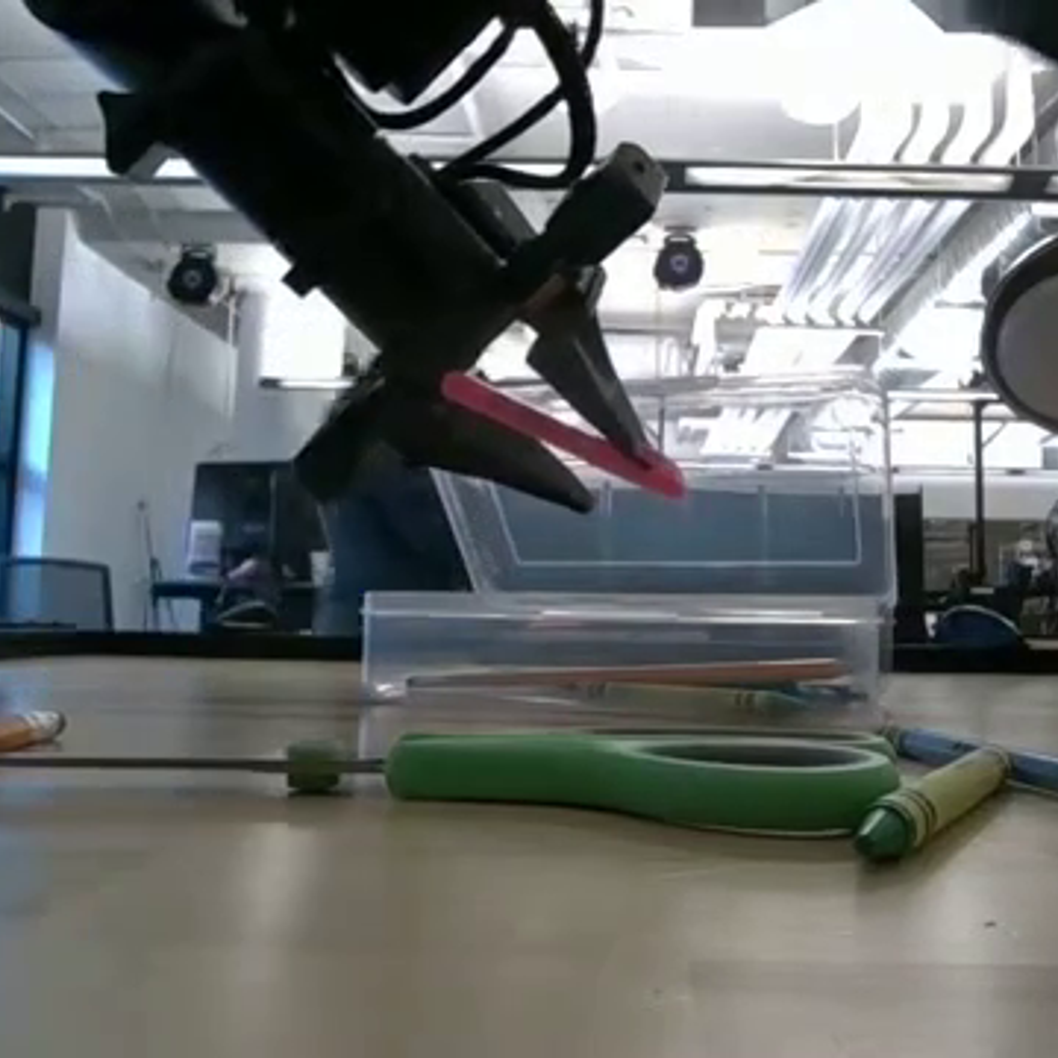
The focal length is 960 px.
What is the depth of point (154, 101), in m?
0.309
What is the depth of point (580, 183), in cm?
30.9
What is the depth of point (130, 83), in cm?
34.6
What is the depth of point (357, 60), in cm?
32.2
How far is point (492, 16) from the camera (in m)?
0.336
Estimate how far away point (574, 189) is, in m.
0.310
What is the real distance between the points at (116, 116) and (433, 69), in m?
0.105
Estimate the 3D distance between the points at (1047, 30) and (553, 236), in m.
0.151
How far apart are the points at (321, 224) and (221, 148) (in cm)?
3.8
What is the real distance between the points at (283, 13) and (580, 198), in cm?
11.9
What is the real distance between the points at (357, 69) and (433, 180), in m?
0.046
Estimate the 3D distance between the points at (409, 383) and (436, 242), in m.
0.059
